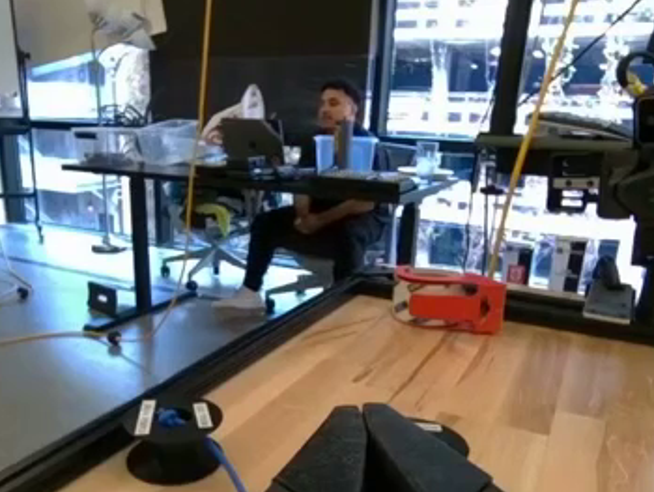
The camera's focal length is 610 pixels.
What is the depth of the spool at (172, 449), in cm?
44.0
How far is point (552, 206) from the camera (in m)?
0.610
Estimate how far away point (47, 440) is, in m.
2.049
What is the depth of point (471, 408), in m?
0.525
